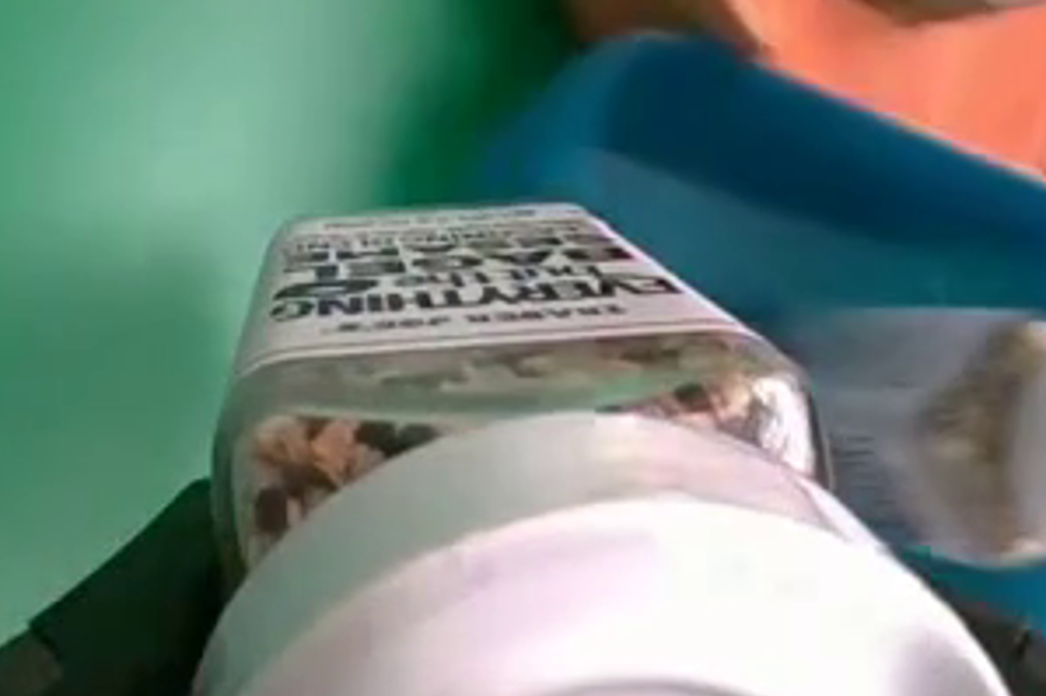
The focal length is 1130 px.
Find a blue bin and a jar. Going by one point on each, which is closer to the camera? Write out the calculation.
Blue bin: pixel (802, 208), depth ≈ 30.3 cm
Jar: pixel (446, 320), depth ≈ 9.0 cm
Depths: 9.0 < 30.3
Closer to the camera: jar
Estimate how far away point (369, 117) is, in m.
0.266
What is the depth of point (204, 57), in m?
0.251
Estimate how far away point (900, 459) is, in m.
0.242
